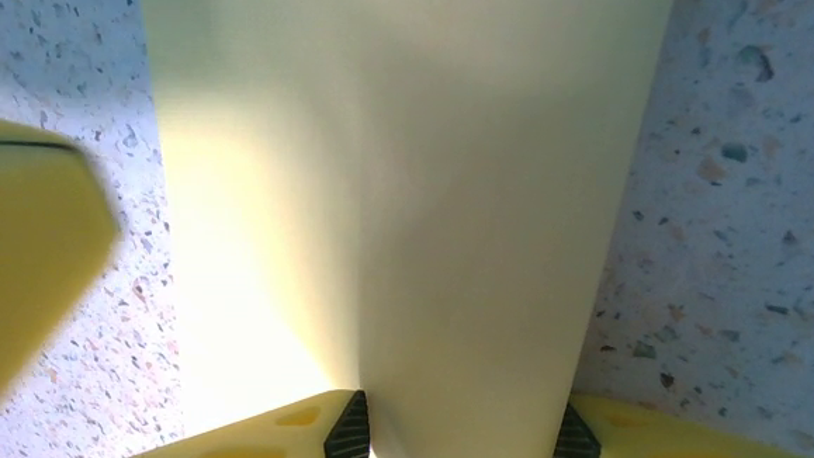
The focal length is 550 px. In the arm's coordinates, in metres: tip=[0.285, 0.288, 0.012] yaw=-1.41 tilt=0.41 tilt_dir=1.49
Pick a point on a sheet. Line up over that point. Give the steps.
Sheet: at (422, 124)
Where the gripper would land: (460, 417)
Offset right in the image ≈ -0.005 m
Offset up in the image ≈ 0.049 m
Image right, in the arm's axes = (cos(yaw), sin(yaw)) = (cos(-1.41), sin(-1.41)) = (0.160, -0.987)
Image up, in the arm's axes = (-sin(yaw), cos(yaw)) = (0.987, 0.160)
Move = offset right × image right + offset up × image up = -0.005 × (0.160, -0.987) + 0.049 × (0.987, 0.160) = (0.048, 0.013) m
Goal = tip + move = (0.285, 0.288) + (0.048, 0.013) = (0.333, 0.301) m
Distance to move = √(0.048² + 0.013²) = 0.050 m
Lined up before moving (within 0.02 m)? 0.050 ≥ 0.02, so no
